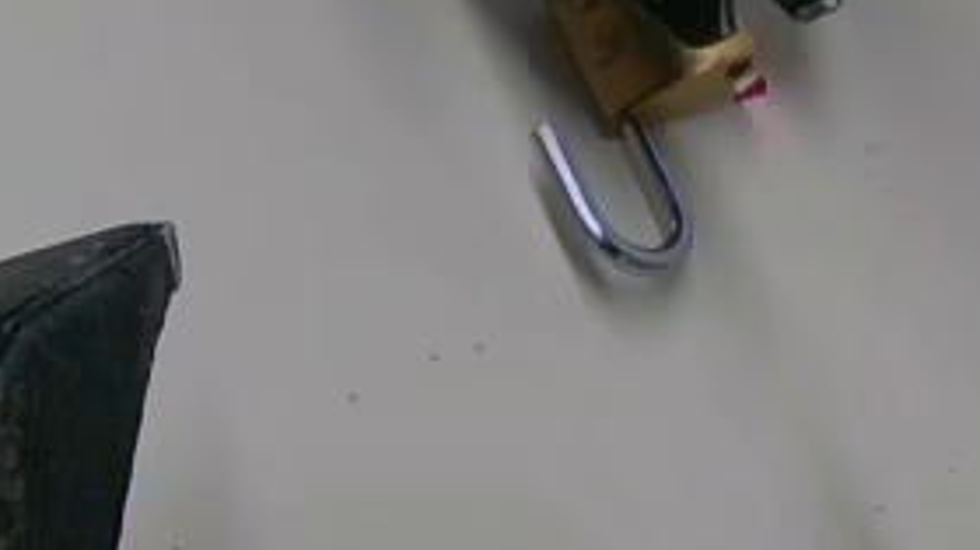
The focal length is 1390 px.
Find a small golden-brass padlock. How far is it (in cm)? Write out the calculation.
Position in the image: (642, 75)
Edge pixels: (561, 38), (728, 100)
Size in pixels = √((728 − 561)² + (100 − 38)²) = 178 px
Physical size ≈ 2.6 cm
Depth = focal length × physical size ÷ size in pixels = 1390 × 2.6 ÷ 178 = 20.3 cm
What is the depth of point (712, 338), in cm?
18.7
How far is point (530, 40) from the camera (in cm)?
20.6
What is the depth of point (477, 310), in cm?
18.2
